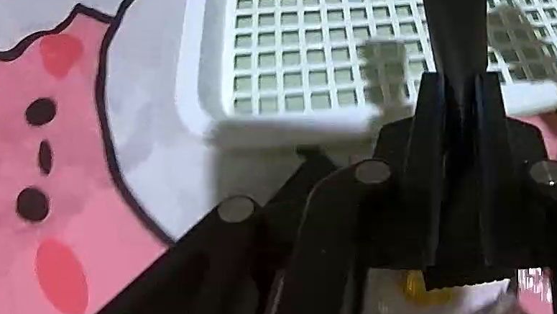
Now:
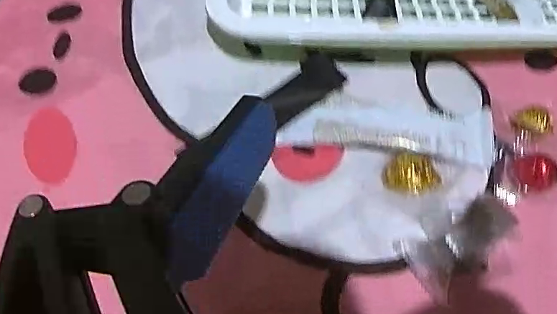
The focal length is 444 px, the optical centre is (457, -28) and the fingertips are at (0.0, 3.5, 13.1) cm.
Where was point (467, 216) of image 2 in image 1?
out of view
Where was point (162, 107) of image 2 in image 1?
[157, 226]
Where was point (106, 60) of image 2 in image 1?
[92, 171]
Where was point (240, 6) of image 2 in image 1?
[219, 90]
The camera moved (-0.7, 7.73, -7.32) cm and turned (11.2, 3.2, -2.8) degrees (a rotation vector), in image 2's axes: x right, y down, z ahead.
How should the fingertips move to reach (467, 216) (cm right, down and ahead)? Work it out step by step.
Match in image 1: out of view, so can't triangulate
Depth by eye: about 19.1 cm
Right of the camera: about 0.5 cm
Down from the camera: about 11.8 cm
Offset = (right, down, depth) - fingertips = (0.5, 11.8, 19.1) - (0.0, 3.5, 13.1) = (0.5, 8.3, 6.0) cm
Would closing now pinch that exact spot? no
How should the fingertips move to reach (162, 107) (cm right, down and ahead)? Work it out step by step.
Match in image 1: (157, 226)
Lens distortion: too large to triangulate
Depth by eye: about 20.3 cm
Right of the camera: about -16.8 cm
Down from the camera: about 7.7 cm
Offset = (right, down, depth) - fingertips = (-16.8, 7.7, 20.3) - (0.0, 3.5, 13.1) = (-16.8, 4.2, 7.2) cm
Would closing now pinch that exact spot? no
